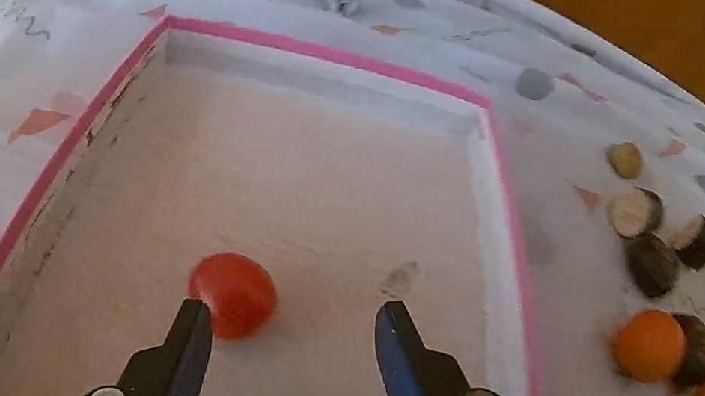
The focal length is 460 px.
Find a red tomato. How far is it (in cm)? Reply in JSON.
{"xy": [239, 291], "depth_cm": 14.4}
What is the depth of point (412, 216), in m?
0.21
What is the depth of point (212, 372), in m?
0.15
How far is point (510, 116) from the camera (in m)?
0.29
